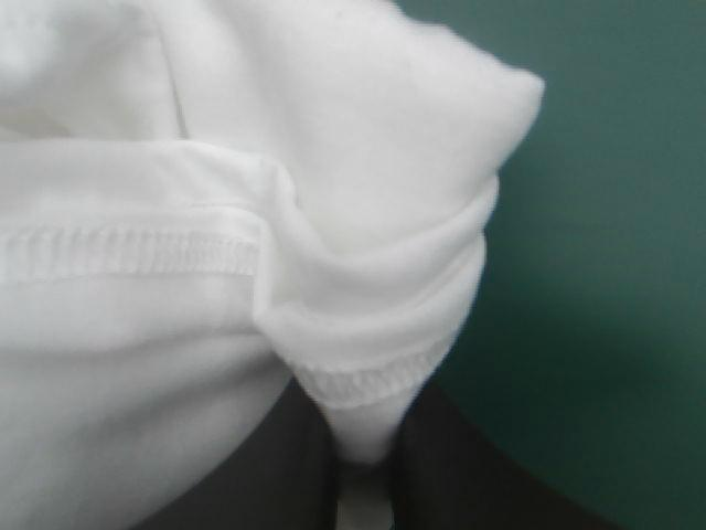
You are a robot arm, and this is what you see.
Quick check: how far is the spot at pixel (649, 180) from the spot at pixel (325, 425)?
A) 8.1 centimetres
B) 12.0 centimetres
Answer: A)
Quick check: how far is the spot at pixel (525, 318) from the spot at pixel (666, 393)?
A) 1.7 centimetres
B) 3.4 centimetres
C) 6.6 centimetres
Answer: B)
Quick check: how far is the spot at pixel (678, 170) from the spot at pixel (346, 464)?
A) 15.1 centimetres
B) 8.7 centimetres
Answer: B)
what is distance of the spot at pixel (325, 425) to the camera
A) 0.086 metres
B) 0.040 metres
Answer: A)
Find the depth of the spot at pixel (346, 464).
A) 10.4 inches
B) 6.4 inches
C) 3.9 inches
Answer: C)
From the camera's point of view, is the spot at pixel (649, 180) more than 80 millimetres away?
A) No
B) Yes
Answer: B)
